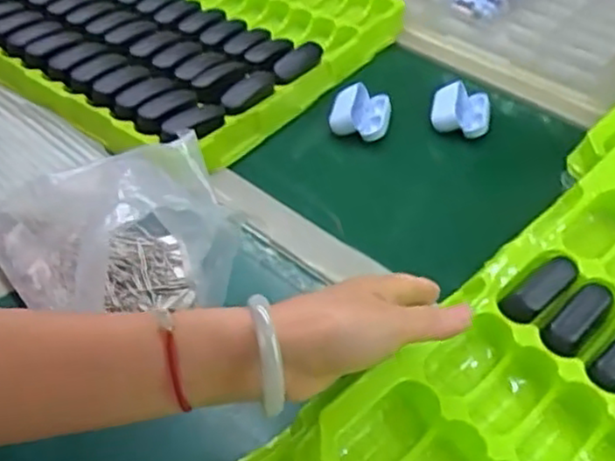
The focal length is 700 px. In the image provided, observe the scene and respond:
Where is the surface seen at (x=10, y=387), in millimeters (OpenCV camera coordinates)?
(-144, 77, 336)

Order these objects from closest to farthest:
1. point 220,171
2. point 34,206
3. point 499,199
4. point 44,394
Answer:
point 44,394 → point 34,206 → point 220,171 → point 499,199

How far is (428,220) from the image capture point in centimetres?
68.3

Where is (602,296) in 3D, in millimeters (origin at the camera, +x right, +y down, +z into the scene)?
(187, 41, 472)

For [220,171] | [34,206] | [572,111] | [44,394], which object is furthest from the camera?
[572,111]

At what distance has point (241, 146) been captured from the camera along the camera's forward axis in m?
0.630

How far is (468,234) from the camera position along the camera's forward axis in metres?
0.692

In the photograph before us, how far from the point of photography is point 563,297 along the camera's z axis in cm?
47.3

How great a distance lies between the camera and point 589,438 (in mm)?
423

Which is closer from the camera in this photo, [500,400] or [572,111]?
[500,400]

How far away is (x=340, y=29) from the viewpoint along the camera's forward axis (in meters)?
0.780

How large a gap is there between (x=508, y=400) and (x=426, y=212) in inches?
10.47

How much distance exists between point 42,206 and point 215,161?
0.516 ft

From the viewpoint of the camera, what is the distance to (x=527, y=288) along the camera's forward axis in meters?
0.469

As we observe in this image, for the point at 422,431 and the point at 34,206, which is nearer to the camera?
the point at 422,431

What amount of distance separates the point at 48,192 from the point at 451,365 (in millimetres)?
313

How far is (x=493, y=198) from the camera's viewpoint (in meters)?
0.676

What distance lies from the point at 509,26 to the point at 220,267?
51.3cm

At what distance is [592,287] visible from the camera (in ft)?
1.549

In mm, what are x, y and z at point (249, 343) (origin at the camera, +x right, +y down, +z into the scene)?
(-29, 56, 355)

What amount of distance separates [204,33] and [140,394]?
0.476m

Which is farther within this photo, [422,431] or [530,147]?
[530,147]

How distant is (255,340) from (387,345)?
0.072m
